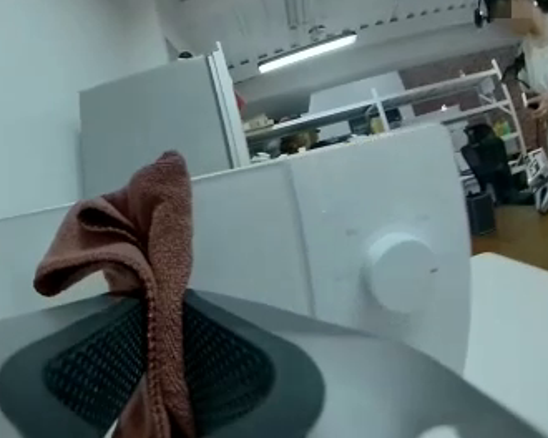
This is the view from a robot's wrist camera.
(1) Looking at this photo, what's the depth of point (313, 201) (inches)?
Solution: Estimated at 5.5 inches.
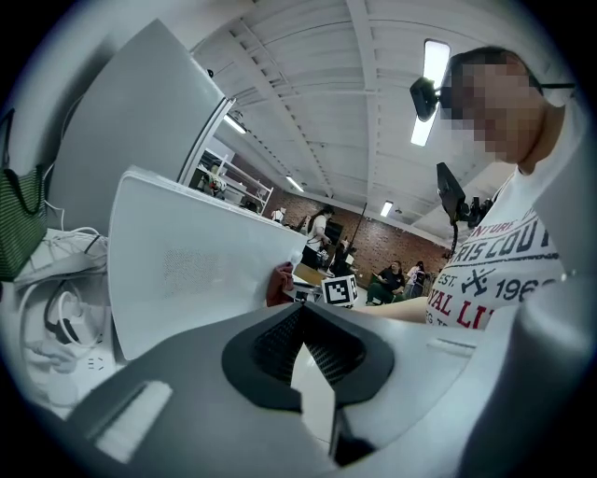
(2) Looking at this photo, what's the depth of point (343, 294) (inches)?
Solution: Estimated at 11.3 inches.
